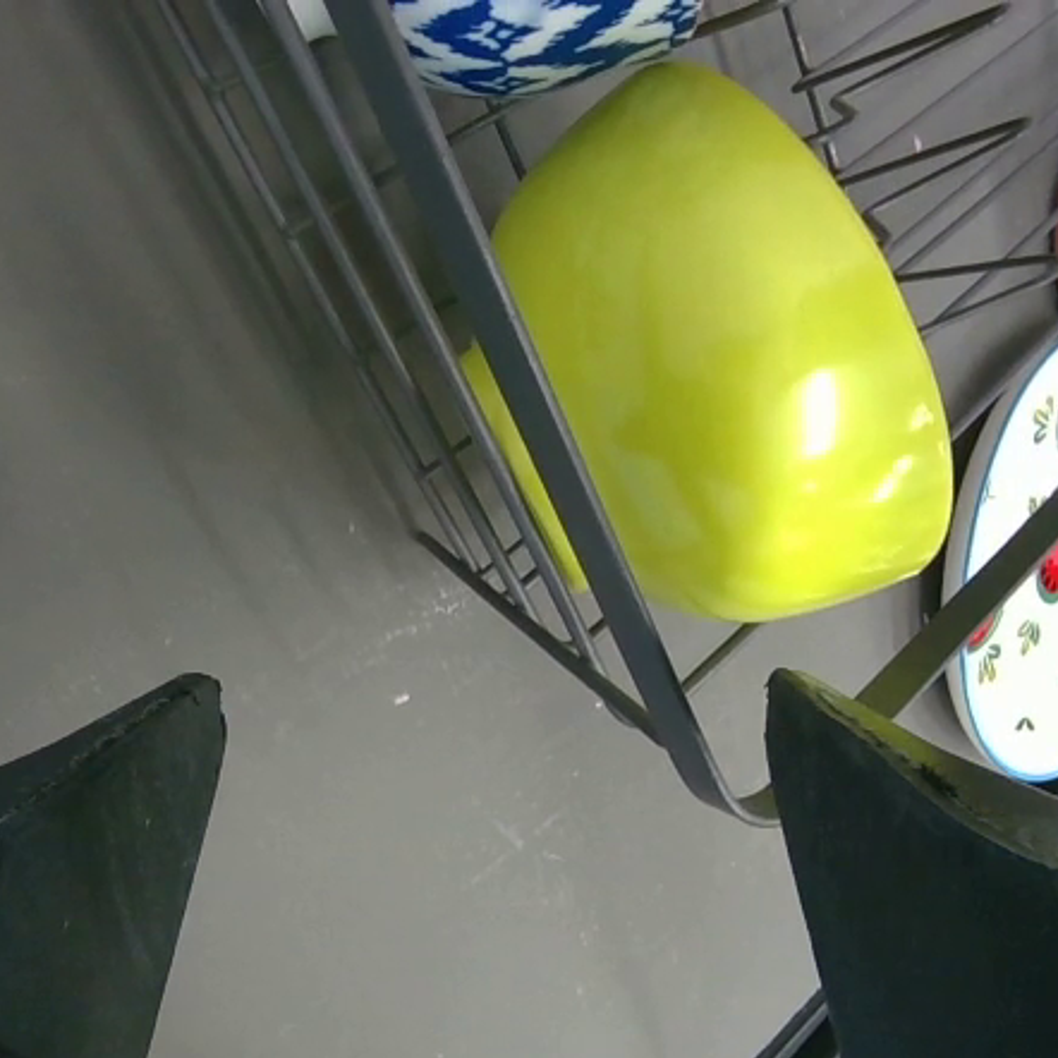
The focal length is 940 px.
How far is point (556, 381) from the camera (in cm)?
15.7
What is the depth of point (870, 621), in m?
0.371
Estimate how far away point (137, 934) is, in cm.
11.6
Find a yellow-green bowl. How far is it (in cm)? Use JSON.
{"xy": [714, 309], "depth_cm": 14.0}
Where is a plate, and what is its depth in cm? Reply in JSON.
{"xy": [1049, 671], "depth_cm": 44.7}
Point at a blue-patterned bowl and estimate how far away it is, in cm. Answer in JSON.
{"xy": [501, 49], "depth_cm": 14.5}
